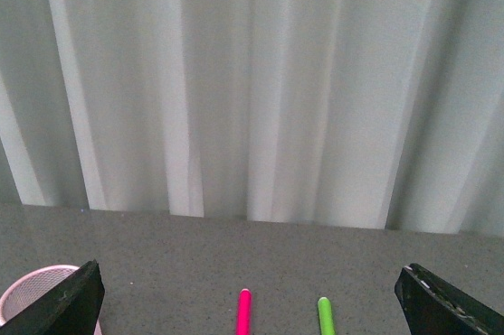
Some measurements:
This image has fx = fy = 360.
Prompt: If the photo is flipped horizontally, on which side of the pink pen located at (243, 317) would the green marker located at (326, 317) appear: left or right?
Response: Left

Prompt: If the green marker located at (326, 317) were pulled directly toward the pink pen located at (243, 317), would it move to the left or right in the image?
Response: Left

